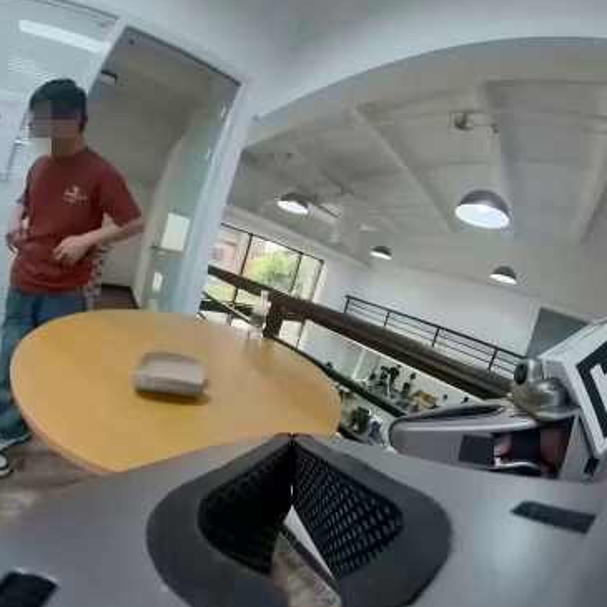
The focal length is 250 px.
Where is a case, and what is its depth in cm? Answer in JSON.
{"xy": [168, 375], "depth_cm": 51.9}
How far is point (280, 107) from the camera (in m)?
1.353
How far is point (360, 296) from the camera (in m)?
6.566
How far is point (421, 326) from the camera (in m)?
5.616
